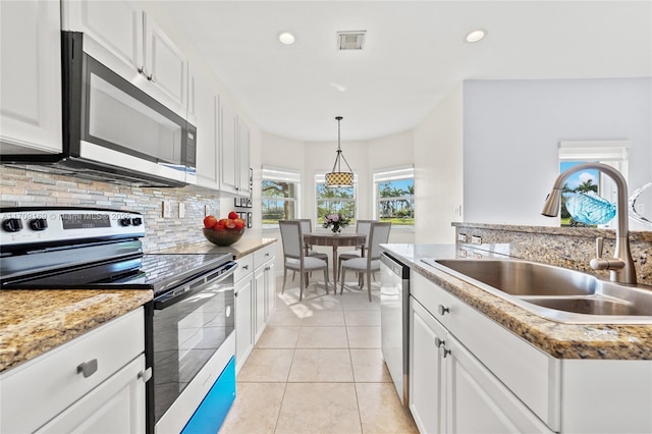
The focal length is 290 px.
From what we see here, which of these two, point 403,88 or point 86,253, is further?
point 403,88

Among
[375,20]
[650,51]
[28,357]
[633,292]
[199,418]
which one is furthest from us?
[650,51]

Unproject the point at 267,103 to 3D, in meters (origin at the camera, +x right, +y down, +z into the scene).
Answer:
(-0.75, -1.46, 3.72)

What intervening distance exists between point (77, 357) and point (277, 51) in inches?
103

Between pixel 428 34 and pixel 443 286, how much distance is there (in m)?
2.22

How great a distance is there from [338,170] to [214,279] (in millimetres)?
4289

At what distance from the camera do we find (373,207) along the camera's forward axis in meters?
5.45

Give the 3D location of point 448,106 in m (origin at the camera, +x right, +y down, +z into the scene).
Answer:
(1.49, -1.34, 3.51)

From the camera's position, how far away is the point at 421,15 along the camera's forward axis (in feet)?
7.02

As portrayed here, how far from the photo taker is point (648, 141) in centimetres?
316

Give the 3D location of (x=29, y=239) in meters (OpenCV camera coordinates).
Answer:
(-0.94, 0.07, 0.91)

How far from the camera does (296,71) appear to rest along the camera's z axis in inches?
115

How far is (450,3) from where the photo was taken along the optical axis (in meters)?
2.03

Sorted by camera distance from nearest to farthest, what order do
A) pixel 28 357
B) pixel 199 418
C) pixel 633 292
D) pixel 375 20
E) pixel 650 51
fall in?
pixel 28 357
pixel 633 292
pixel 199 418
pixel 375 20
pixel 650 51

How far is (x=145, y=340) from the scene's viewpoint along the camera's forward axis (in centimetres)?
90

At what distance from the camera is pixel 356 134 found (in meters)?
5.09

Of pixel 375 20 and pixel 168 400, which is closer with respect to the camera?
pixel 168 400

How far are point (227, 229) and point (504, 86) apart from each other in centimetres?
327

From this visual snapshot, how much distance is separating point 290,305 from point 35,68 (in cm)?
305

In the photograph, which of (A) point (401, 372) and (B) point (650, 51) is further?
(B) point (650, 51)

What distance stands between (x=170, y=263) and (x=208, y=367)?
0.52 metres

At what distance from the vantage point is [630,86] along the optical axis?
3.18 meters

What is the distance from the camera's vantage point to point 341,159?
5.44m
